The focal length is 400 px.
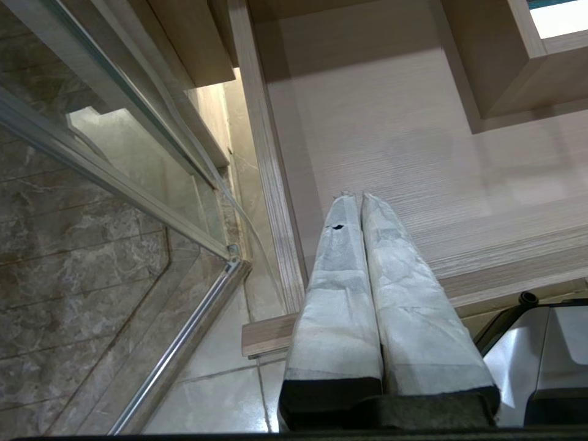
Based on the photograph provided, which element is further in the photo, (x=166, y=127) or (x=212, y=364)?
(x=212, y=364)

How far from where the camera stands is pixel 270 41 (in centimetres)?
47.4

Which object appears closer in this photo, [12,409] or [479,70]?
[479,70]

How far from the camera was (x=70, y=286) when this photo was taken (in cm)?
61.4

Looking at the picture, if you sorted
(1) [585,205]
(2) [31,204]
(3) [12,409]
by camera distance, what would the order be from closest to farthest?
(1) [585,205] → (3) [12,409] → (2) [31,204]

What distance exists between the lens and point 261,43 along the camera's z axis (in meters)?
0.47

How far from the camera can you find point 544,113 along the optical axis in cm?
42.0

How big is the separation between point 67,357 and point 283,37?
20.98 inches

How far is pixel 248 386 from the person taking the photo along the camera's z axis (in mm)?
576

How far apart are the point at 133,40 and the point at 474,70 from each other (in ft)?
1.13

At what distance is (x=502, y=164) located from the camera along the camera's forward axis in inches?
16.22

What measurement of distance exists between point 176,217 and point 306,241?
0.447ft

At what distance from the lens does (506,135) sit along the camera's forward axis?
41.9 centimetres

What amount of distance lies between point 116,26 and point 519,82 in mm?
370

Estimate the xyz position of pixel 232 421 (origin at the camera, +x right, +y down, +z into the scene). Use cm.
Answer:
(-8.7, 28.8, 56.3)

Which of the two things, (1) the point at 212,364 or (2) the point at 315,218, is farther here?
(1) the point at 212,364

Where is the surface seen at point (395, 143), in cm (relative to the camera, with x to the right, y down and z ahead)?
(11.6, -8.7, 43.8)

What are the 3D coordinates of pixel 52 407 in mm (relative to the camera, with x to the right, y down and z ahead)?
(-336, 263, 569)

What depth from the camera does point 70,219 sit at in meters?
0.65

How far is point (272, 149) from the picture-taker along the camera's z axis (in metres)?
0.32

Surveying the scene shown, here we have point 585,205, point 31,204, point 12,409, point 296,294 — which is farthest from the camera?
point 31,204

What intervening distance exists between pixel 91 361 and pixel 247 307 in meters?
0.23

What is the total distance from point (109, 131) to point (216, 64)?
0.21 meters
